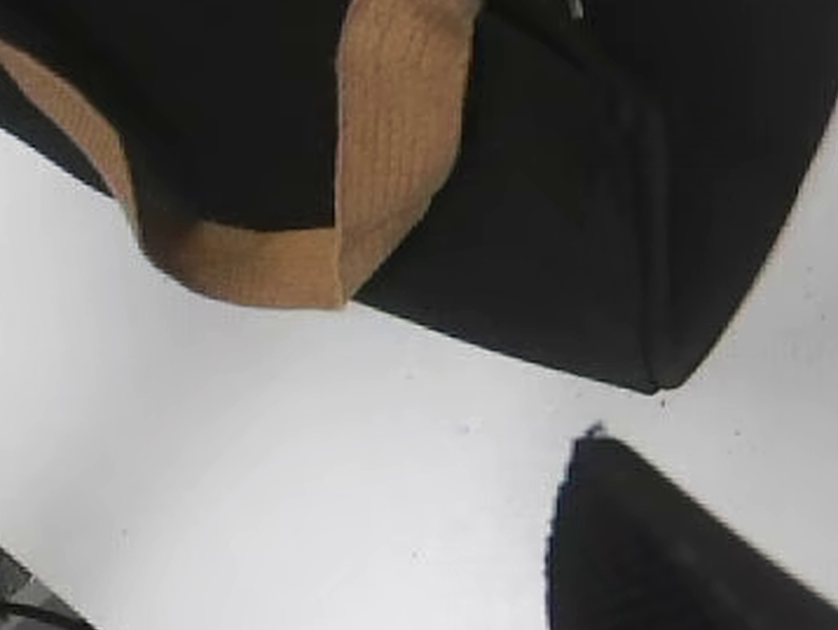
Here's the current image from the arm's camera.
In which direction and by how much should the end effector translate sideways to align with the black bag near (282, 31)? Tell me briefly. 0.005 m right to line up with the black bag near (282, 31).
What's the vertical misalignment between the gripper heading and the black bag near (282, 31), seen in the wrist cam? Tell me briefly. Jog 0.022 m up.
